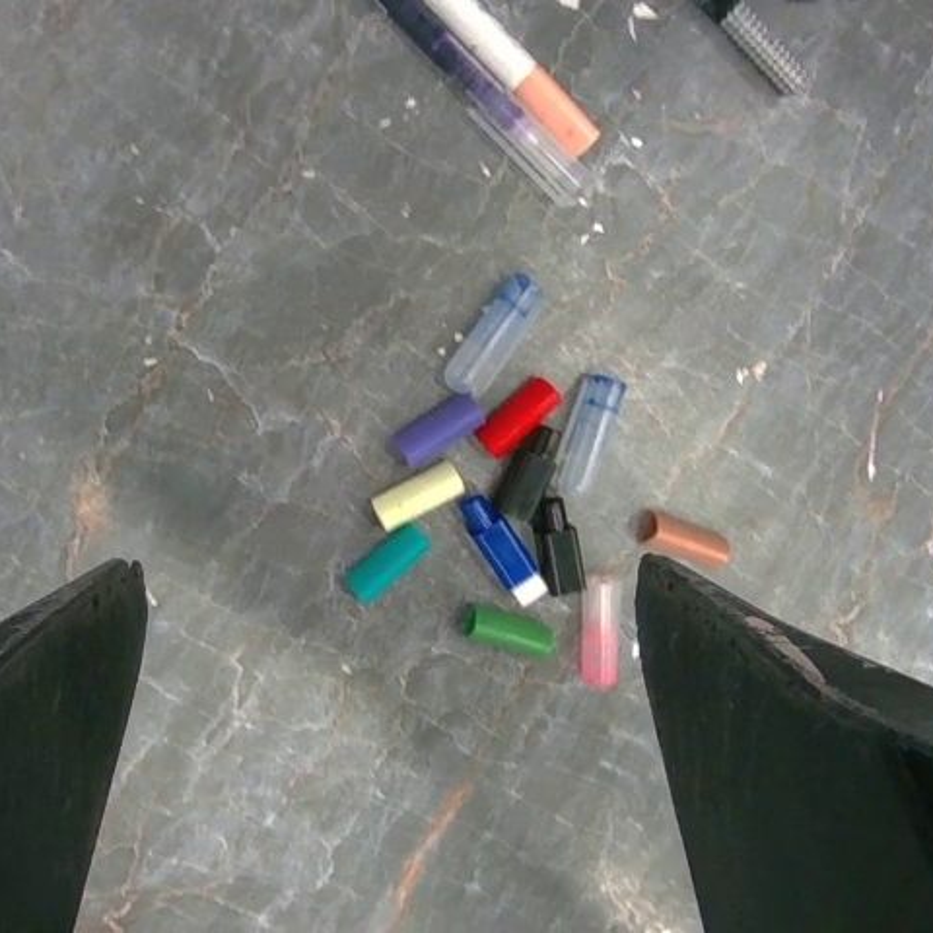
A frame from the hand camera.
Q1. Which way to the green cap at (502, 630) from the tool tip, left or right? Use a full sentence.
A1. To grasp the green cap at (502, 630), the jaws have to slide right.

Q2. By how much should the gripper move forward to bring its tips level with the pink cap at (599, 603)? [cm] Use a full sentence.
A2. The approach depth from the fingertips to the pink cap at (599, 603) is about 7 cm.

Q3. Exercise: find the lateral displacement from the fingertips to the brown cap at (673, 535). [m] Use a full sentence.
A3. Laterally, the brown cap at (673, 535) lies away from the gripper tips by 0.10 m to the right.

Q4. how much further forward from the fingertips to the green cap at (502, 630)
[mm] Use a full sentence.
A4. The fingertips would draw level with the green cap at (502, 630) after a forward move of 61 mm.

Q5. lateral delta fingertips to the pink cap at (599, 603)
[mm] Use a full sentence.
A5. The left/right displacement of the pink cap at (599, 603) relative to the tool tip is 74 mm to the right.

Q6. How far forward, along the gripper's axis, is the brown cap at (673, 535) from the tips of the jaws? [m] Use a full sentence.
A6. Along the gripper's pointing direction, the brown cap at (673, 535) lies ahead of the fingertips by 0.09 m.

